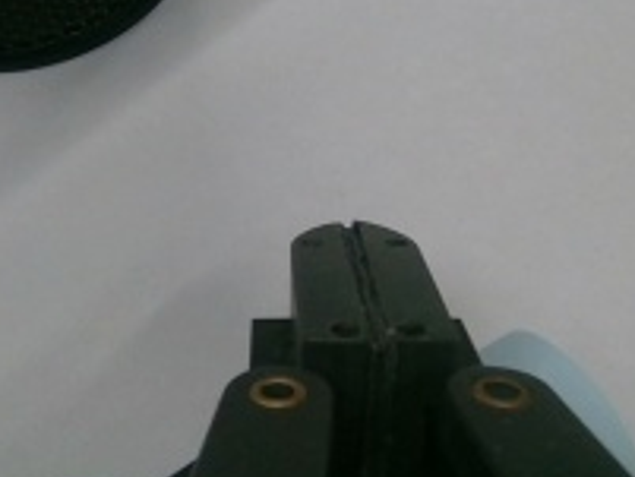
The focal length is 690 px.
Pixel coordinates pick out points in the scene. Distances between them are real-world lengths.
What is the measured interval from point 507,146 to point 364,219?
0.035 meters

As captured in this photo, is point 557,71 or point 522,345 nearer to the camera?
point 522,345

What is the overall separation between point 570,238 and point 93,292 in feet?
0.306

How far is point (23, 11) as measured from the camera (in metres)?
0.151

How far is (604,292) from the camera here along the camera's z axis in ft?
0.424

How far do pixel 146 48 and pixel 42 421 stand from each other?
91mm

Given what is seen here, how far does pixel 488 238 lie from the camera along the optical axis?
0.136 metres

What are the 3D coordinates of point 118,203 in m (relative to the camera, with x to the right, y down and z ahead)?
(-0.042, -0.007, 0.142)

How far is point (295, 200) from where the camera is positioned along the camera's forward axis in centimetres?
14.1

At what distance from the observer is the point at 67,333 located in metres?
0.128

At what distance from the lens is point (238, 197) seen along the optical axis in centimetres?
14.2

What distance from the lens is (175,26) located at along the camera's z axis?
168 mm

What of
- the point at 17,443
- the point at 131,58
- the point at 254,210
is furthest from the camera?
the point at 131,58

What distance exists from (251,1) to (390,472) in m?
0.136

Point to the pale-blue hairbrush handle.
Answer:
[576, 393]

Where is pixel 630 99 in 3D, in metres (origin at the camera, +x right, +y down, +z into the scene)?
(0.067, -0.030, 0.152)

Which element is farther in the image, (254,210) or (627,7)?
(627,7)

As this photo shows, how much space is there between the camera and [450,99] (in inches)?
6.03
